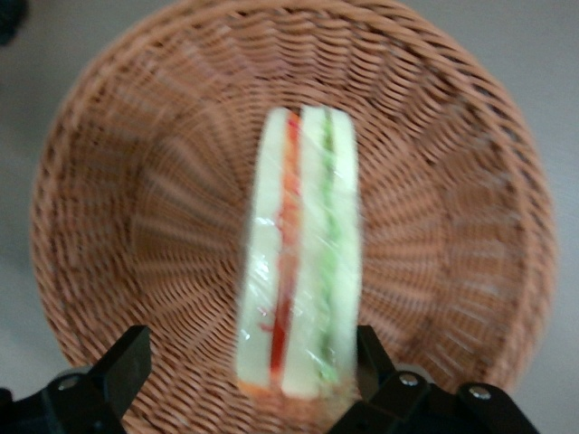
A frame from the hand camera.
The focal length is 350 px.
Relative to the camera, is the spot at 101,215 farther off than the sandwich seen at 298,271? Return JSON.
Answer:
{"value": true}
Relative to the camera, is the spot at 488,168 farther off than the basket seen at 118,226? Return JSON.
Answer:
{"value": false}
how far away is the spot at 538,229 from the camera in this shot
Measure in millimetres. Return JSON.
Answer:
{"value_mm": 172}
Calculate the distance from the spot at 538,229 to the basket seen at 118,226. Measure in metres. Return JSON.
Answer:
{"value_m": 0.253}
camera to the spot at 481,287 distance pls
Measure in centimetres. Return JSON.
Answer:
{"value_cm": 20.1}
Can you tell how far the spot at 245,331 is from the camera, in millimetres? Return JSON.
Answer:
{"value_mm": 132}
